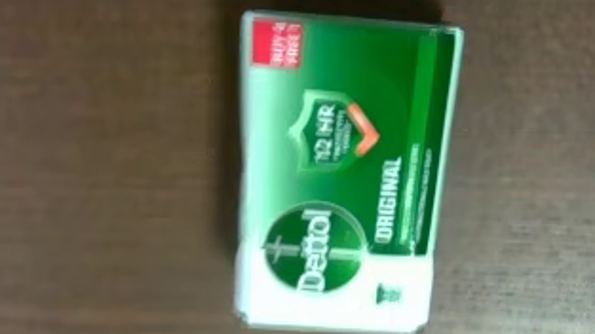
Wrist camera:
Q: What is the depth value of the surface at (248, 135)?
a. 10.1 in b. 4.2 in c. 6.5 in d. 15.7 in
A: c
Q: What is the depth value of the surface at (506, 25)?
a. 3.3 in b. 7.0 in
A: b
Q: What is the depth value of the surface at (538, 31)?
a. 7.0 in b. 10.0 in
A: a
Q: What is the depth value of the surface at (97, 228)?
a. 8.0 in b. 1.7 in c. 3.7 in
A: a
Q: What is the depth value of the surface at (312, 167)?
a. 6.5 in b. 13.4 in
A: a
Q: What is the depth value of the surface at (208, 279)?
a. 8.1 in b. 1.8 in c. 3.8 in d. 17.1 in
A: a
